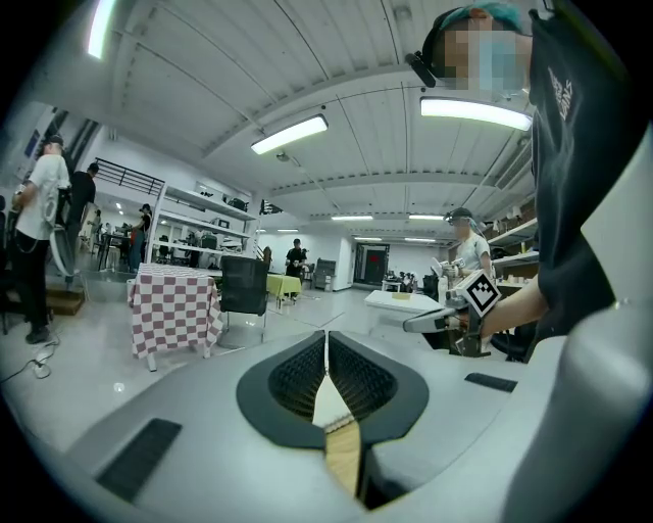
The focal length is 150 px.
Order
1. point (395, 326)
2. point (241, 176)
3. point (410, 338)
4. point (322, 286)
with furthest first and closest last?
point (322, 286) > point (241, 176) > point (395, 326) > point (410, 338)

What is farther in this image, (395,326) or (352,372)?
(395,326)

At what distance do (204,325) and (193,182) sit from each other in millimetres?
8228

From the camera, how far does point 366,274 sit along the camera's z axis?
5.68 metres

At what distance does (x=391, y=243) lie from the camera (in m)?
5.40

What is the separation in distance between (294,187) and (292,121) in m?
2.10

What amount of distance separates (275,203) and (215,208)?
6.803 ft

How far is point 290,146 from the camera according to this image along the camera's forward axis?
2.29 meters

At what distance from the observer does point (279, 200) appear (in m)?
4.30

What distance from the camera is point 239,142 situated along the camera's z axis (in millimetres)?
2088

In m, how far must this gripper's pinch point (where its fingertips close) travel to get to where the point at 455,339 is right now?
0.28

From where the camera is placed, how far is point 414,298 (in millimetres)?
1300

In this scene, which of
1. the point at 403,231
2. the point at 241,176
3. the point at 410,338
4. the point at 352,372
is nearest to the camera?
the point at 352,372

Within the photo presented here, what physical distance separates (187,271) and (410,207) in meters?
4.85

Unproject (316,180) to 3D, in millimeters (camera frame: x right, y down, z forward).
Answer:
(-242, -1763, 3303)

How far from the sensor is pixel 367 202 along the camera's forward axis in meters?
4.10

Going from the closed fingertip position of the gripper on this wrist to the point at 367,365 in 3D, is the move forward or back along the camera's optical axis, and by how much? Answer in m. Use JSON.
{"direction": "back", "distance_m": 0.040}

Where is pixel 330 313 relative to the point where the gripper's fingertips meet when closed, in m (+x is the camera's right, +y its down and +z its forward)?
(0.050, 1.171, 3.164)

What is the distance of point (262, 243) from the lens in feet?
21.77

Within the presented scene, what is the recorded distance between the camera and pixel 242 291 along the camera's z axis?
1.47 metres

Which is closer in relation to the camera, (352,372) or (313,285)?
(352,372)

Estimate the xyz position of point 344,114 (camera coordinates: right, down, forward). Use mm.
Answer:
(220, -1856, 1576)

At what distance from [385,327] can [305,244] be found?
199.22 inches

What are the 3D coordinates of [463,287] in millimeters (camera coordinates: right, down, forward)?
(247, 55, 223)

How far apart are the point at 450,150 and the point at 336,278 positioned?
4.69 m

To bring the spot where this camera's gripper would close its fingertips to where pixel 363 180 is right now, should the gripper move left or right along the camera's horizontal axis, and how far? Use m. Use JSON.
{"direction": "right", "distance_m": 0.734}

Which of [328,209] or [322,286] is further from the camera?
[322,286]
